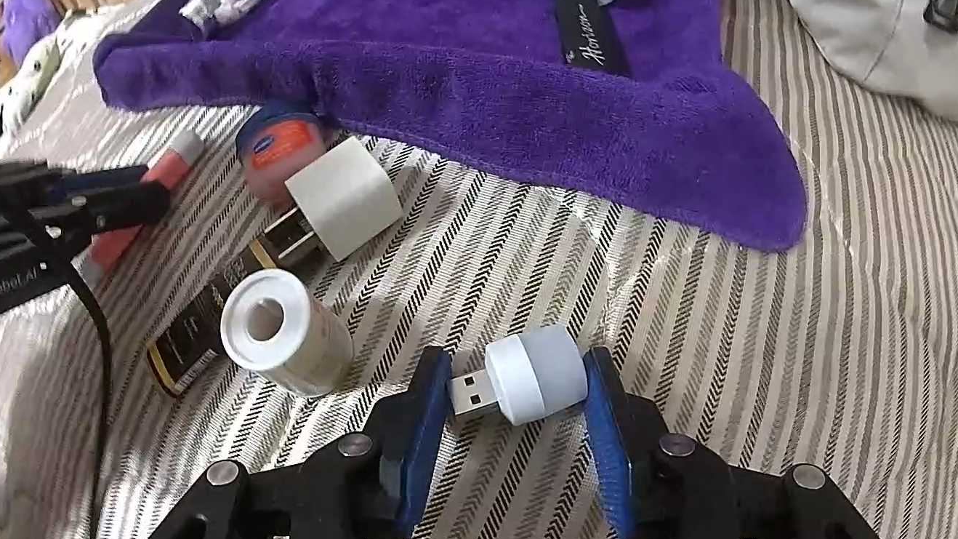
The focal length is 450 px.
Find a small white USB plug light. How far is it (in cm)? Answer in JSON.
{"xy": [530, 382], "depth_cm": 10.4}
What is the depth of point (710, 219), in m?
0.140
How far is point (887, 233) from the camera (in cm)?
14.5
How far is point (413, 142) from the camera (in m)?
0.162
